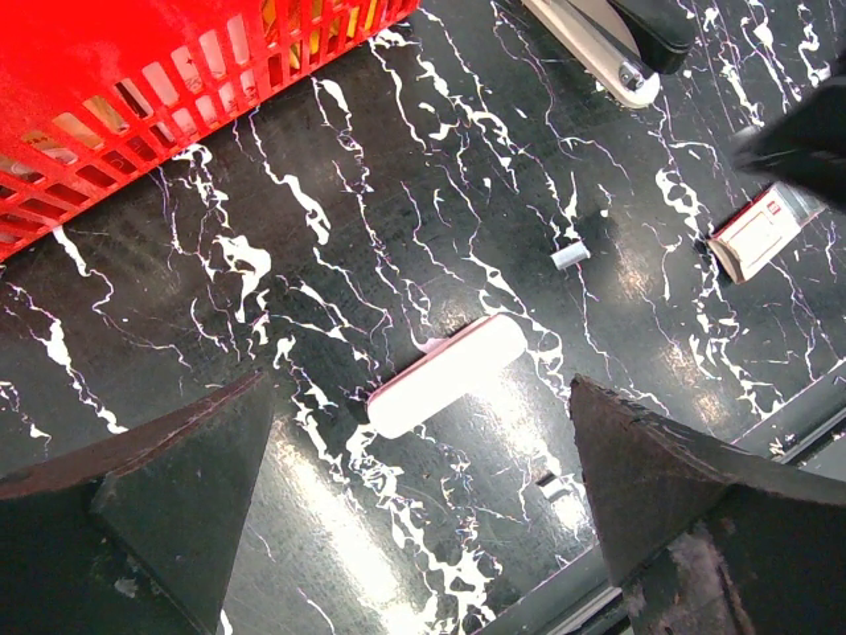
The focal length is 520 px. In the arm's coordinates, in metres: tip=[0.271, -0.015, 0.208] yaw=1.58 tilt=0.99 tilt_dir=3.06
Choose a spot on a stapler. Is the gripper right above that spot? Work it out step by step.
Stapler: at (629, 42)
Where the gripper would land: (382, 387)
Gap right in the picture ≈ 0.162 m
Gap up in the picture ≈ 0.236 m
Picture right, in the arm's axes = (cos(yaw), sin(yaw)) = (cos(1.58), sin(1.58)) = (-0.009, 1.000)
Picture up, in the arm's axes = (-sin(yaw), cos(yaw)) = (-1.000, -0.009)
Move = gap right * picture right + gap up * picture up = 0.162 * (-0.009, 1.000) + 0.236 * (-1.000, -0.009) = (-0.237, 0.160) m
New position = tip + move = (0.271, -0.015) + (-0.237, 0.160) = (0.034, 0.145) m
Length of the move = sqrt((-0.237)^2 + 0.160^2) = 0.286 m
Lined up (within 0.02 m)? 0.286 >= 0.02, so no
